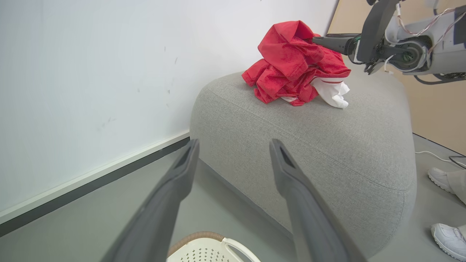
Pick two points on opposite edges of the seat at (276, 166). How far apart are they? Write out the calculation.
True span ≈ 58.6 cm
Edge pixels: (200, 171), (414, 158)
Span in the image = √((414 − 200)² + (171 − 158)²) = 214 px
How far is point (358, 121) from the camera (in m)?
0.386
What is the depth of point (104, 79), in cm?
40.2
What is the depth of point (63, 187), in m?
0.426
